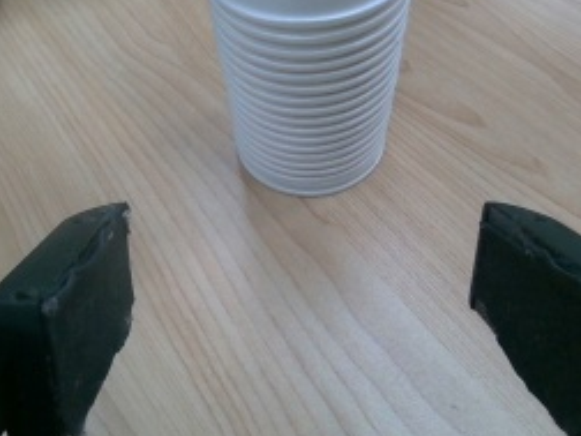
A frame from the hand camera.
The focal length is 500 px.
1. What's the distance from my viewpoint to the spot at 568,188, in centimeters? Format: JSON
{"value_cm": 22.8}
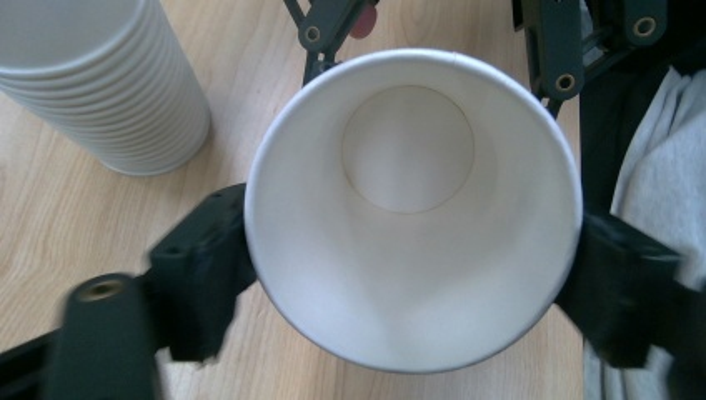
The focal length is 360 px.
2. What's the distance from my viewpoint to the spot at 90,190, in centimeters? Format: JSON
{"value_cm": 20.6}
